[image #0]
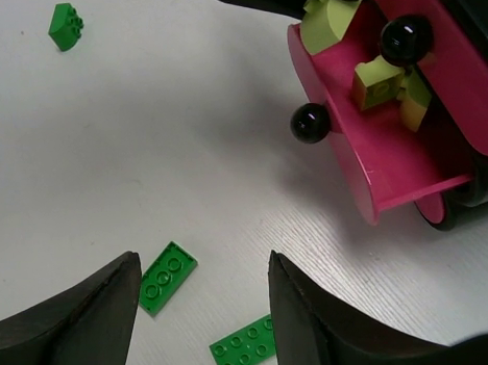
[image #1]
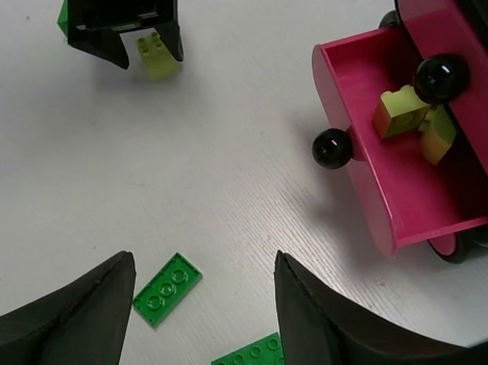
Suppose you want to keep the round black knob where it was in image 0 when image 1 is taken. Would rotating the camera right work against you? yes
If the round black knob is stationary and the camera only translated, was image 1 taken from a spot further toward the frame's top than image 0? yes
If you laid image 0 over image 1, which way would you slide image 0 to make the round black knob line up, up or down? down
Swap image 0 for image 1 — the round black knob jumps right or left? left
